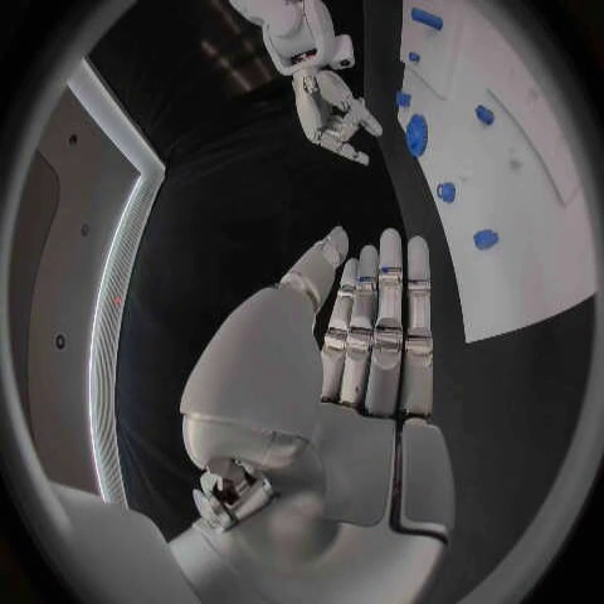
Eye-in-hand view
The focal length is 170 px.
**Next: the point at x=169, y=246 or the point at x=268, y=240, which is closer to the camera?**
The point at x=268, y=240, by the look of it.

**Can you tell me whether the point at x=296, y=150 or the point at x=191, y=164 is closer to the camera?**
Looks like the point at x=296, y=150.

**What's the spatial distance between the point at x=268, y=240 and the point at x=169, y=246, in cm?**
I get 67.0 centimeters.

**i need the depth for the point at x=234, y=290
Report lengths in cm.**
66.4 centimeters from the camera.

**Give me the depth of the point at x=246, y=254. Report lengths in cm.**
Approximately 69.0 centimeters.

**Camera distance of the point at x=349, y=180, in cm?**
Around 67.3 centimeters.

